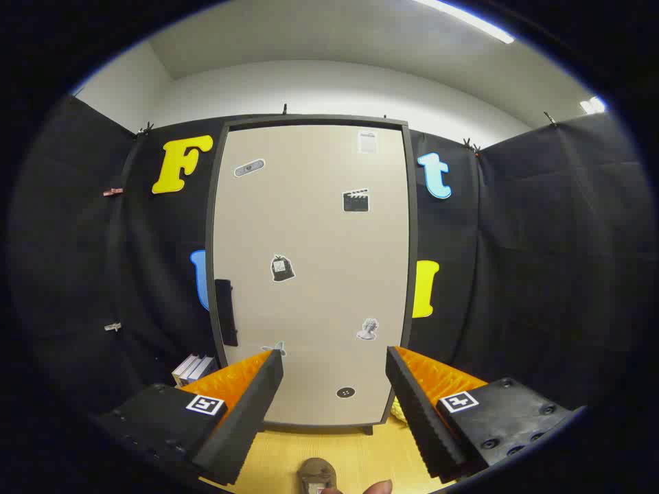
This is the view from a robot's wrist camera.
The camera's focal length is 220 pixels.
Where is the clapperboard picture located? The clapperboard picture is on the beige panel.
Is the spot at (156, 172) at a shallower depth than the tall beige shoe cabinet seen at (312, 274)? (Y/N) N
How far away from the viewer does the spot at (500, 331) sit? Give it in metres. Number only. 0.758
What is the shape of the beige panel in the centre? An upright rectangle
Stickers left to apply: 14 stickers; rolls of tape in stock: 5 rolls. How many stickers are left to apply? 14 stickers
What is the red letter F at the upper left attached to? The F is yellow, on black fabric.
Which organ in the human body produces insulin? The pancreas
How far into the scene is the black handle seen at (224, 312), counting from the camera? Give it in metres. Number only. 0.357
